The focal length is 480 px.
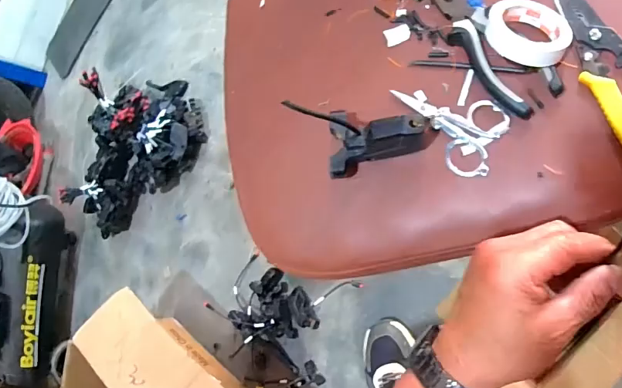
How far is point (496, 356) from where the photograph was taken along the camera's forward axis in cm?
24.2

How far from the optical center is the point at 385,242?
357mm

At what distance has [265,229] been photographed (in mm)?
415

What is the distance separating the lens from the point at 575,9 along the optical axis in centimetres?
30.1

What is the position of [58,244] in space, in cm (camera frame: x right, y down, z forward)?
(-72.3, 10.4, 118.6)

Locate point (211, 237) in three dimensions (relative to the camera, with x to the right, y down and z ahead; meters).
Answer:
(-0.215, 0.084, 1.001)

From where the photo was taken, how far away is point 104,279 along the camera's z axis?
115.2 cm

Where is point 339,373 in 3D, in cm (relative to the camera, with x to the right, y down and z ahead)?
(4.1, 33.1, 84.3)

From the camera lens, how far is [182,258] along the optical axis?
107.7cm

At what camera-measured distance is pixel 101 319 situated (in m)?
0.79

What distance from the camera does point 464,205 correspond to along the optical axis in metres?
0.33

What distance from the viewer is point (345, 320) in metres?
0.85
